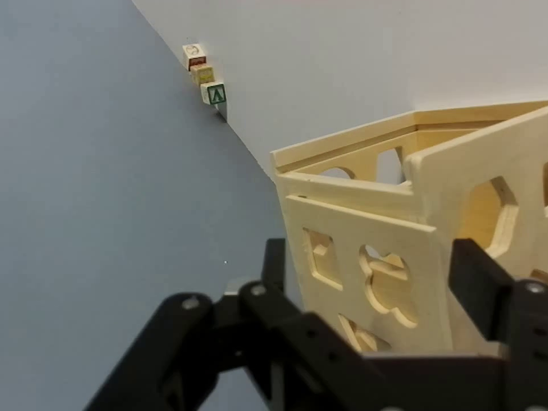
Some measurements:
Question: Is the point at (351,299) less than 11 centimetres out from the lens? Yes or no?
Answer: No

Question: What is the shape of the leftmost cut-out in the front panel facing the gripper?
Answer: The cut-out is roughly square or rectangular.

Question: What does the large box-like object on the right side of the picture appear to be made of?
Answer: It appears to be made of light-coloured wood.

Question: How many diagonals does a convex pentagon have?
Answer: A convex pentagon has five diagonals.

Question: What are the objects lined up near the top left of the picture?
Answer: Small toy blocks

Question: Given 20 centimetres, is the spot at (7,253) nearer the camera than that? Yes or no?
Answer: No

